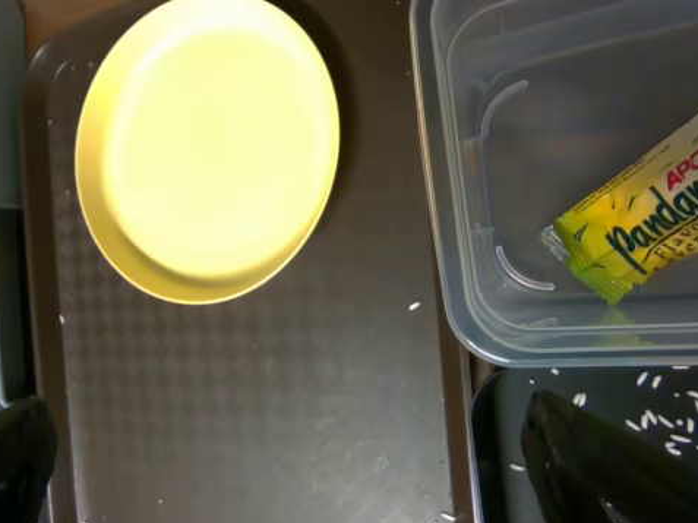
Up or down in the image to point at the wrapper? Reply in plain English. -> The answer is up.
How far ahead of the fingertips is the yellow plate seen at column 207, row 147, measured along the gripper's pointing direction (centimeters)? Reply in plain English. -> I'd say 23.0 centimetres.
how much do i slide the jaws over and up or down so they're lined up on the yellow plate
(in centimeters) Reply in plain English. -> It needs 4.7 centimetres left and 1.2 centimetres up.
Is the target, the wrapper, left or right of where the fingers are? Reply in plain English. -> Pretty sure it's right.
